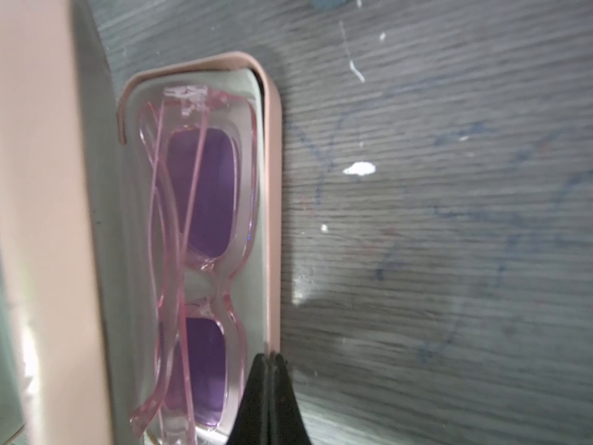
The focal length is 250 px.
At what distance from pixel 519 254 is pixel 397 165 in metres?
0.04

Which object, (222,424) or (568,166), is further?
(222,424)

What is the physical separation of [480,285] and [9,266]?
119mm

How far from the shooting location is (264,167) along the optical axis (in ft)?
0.28

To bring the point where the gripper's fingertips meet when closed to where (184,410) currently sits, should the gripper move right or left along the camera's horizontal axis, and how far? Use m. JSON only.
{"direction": "left", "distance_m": 0.044}

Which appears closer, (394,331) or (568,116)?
(568,116)

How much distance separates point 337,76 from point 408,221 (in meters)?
0.05

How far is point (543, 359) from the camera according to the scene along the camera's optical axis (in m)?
0.08

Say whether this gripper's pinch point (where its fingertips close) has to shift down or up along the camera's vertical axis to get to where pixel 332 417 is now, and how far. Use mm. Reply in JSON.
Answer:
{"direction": "down", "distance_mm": 21}

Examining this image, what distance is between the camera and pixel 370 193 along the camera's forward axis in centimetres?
8.5

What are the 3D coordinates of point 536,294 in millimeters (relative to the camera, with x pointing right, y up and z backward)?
(66, -19, -74)

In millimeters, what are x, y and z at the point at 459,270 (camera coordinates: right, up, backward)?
(49, -14, -80)

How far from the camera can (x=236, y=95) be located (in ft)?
0.28

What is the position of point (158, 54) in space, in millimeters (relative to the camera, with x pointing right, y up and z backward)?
(-61, 69, -106)

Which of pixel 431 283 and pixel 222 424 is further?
pixel 222 424

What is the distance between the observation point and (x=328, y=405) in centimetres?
10.0

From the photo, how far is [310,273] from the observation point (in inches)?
3.77

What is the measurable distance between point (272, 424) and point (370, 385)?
46 mm

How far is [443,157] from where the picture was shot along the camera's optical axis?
77 mm

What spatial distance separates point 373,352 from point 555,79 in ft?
0.29

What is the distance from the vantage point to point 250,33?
0.09 metres

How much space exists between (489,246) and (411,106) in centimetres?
4.4

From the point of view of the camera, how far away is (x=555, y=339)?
2.93 inches

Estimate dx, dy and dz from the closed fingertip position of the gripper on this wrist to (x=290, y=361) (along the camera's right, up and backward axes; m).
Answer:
(0.004, -0.003, -0.009)

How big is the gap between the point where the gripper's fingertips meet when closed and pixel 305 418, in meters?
0.03
